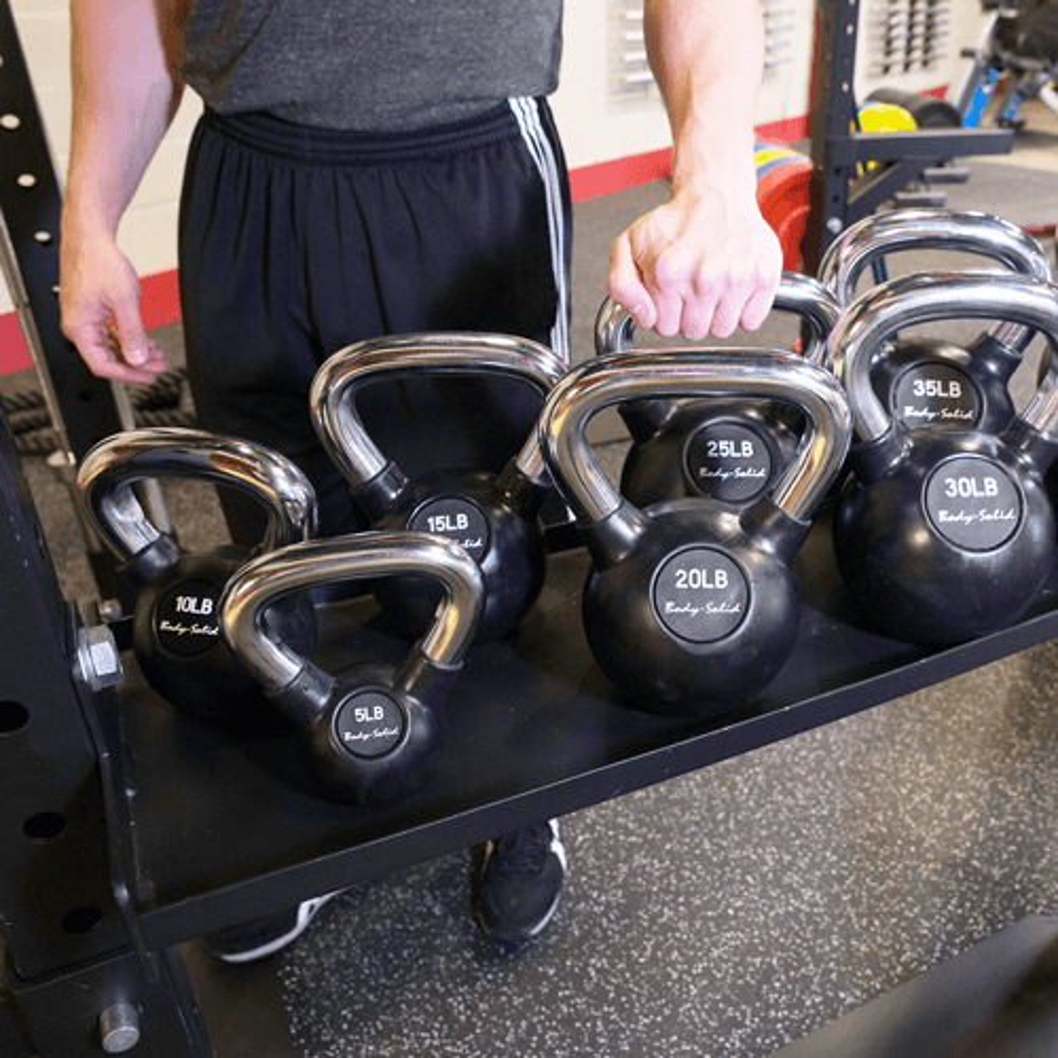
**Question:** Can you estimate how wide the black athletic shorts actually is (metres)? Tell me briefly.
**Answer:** Best guess: 0.37 m.

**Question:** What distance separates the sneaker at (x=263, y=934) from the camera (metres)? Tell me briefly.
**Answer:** Roughly 1.54 m from the viewpoint.

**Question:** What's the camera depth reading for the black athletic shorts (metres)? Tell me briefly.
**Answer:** Maybe 1.33 m.

